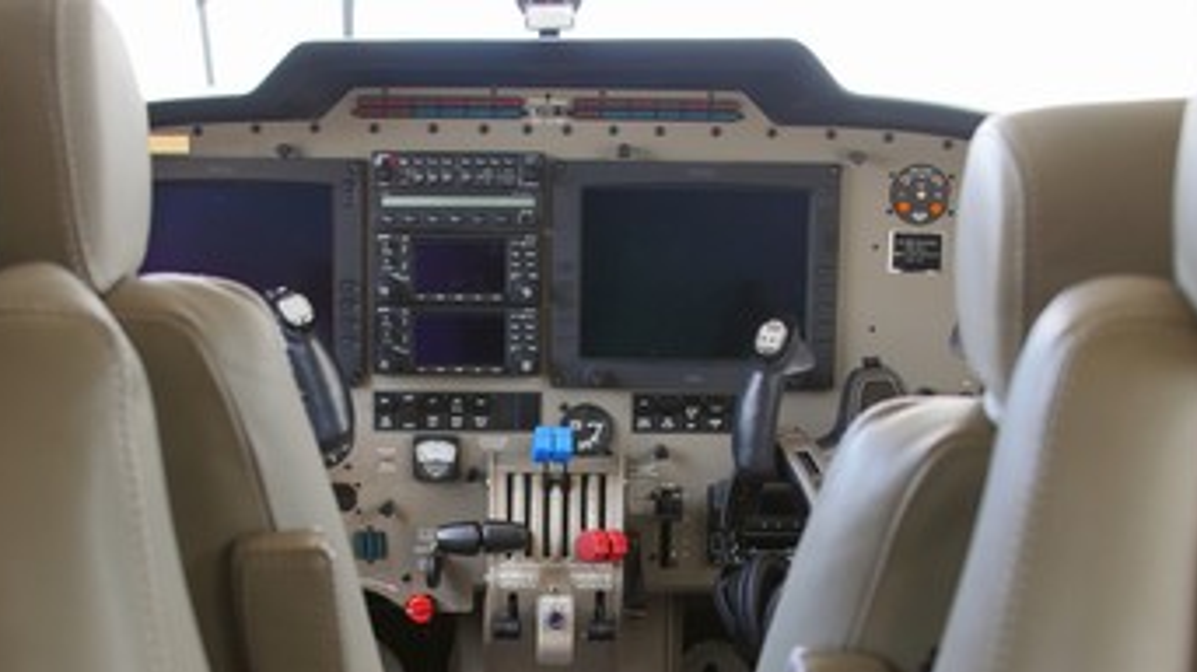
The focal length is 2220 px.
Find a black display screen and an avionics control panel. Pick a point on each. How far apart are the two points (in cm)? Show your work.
Black display screen: at (687, 271), depth ≈ 230.6 cm
Avionics control panel: at (456, 264), depth ≈ 230.5 cm
Gap in the image plane ≈ 24.0 cm
Depth gap = 230.6 - 230.5 = 0.1 cm
Straight-line distance = sqrt(gap in the image plane^2 + depth gap^2) = sqrt(24.0^2 + 0.1^2) = 24.0 cm
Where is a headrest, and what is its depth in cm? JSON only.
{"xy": [1058, 218], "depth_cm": 131.0}
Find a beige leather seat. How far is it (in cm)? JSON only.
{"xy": [915, 516], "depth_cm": 137.8}
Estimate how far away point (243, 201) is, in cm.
230.6
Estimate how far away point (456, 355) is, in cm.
231.5
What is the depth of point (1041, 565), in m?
1.25
